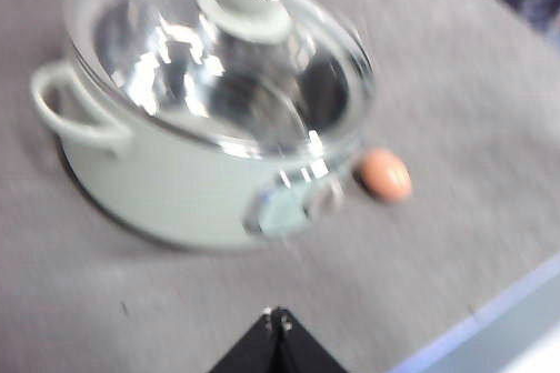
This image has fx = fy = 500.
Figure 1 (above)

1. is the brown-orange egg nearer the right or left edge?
right
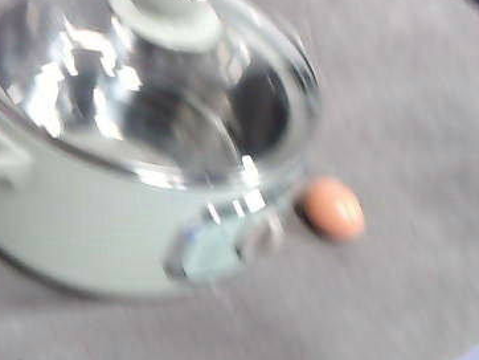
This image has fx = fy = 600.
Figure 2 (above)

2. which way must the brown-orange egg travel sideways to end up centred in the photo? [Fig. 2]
left
